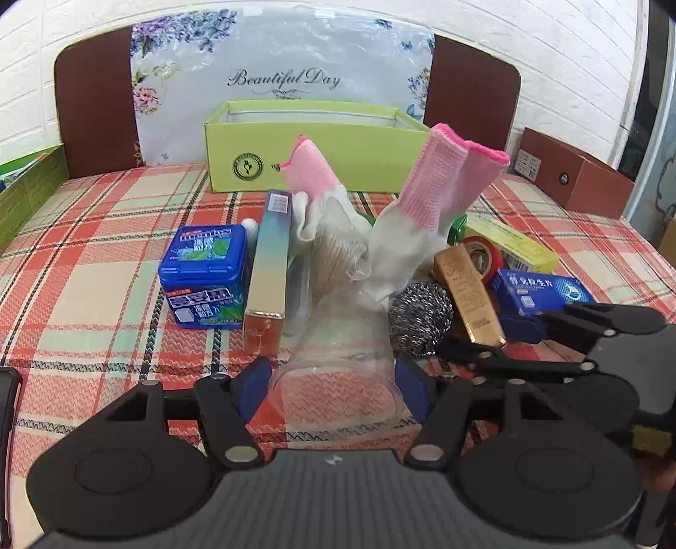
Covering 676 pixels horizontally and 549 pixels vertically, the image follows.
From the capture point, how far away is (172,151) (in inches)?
16.99

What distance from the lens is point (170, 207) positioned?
12.68 inches

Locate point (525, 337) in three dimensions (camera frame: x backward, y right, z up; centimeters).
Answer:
(-19.3, 13.8, -3.7)

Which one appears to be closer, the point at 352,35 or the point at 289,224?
the point at 289,224

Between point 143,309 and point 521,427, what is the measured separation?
0.806ft

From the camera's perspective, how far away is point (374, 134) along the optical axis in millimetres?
327

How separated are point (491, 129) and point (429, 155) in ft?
1.708

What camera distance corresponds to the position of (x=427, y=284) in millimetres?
202

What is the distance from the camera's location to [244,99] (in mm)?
405

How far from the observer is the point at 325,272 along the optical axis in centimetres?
20.6

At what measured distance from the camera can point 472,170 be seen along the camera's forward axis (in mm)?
135

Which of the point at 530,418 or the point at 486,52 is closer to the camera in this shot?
the point at 530,418

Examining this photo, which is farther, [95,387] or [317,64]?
[317,64]

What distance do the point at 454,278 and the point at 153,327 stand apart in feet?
0.709

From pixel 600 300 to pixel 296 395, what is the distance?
1.232ft

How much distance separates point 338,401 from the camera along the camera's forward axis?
177mm

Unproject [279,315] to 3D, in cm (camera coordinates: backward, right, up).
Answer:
(-16.6, -2.9, -1.6)

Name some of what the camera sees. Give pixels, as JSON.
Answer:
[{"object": "green box", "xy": [317, 143]}, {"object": "clear bag", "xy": [338, 359]}]
